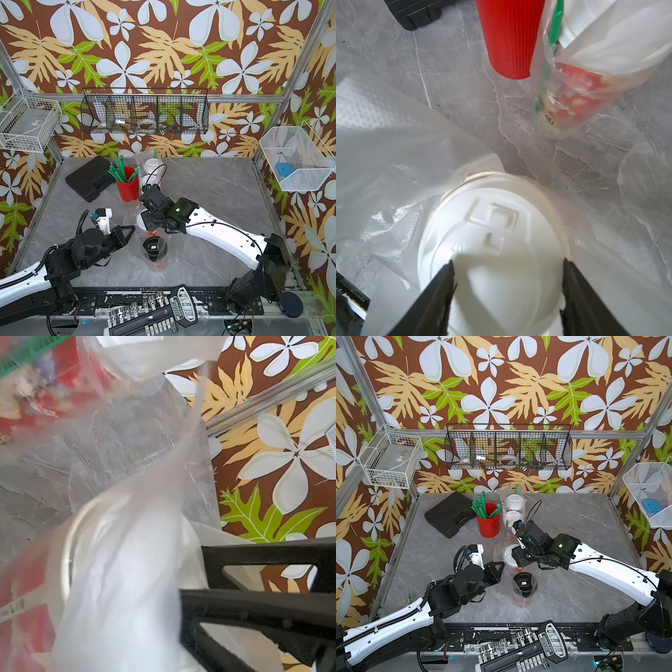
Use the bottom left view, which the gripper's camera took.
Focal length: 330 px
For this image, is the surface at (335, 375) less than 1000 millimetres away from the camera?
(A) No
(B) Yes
(B) Yes
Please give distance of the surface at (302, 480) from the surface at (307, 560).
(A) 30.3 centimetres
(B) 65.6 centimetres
(B) 65.6 centimetres
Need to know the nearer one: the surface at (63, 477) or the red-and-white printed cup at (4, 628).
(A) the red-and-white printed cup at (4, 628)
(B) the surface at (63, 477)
(A) the red-and-white printed cup at (4, 628)
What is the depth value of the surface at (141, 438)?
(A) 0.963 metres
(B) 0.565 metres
(B) 0.565 metres
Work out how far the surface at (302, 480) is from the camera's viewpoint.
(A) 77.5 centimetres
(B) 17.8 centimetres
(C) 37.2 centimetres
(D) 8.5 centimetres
(A) 77.5 centimetres
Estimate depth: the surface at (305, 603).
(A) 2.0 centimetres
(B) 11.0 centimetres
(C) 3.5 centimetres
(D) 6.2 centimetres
(B) 11.0 centimetres
